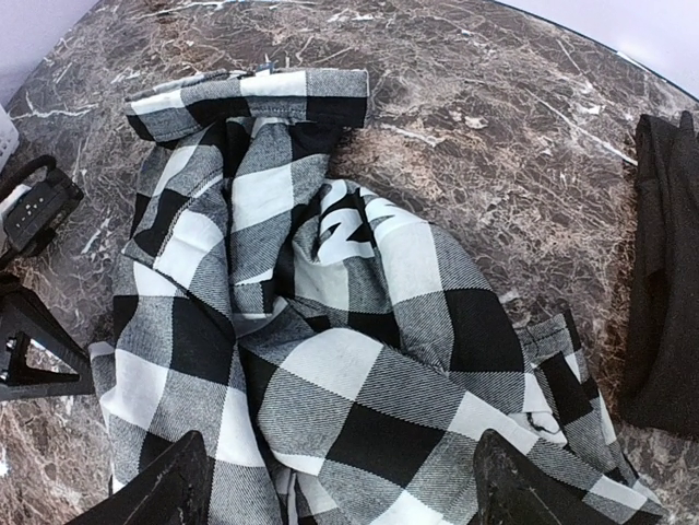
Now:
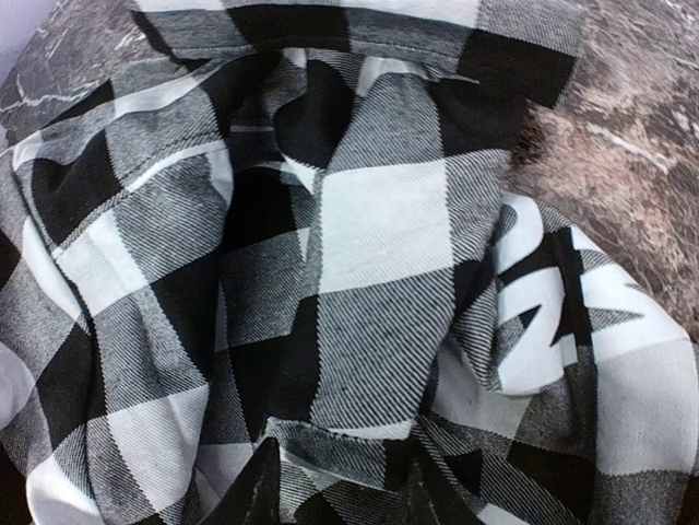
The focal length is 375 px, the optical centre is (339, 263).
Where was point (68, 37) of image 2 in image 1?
[72, 69]
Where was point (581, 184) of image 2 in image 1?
[369, 155]
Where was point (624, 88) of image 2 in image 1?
[414, 101]
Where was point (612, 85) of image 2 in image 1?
[405, 101]
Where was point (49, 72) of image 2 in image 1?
[57, 94]
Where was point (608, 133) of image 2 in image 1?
[395, 128]
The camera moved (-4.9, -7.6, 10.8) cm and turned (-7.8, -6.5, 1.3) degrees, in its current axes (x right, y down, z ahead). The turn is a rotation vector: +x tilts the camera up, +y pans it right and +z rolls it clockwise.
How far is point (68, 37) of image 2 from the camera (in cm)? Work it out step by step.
In image 1: (72, 69)
Lens distortion: too large to triangulate
Estimated depth ~ 26.4 cm
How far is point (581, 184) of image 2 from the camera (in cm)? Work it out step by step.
In image 1: (369, 155)
Lens distortion: too large to triangulate
Estimated depth ~ 12.4 cm
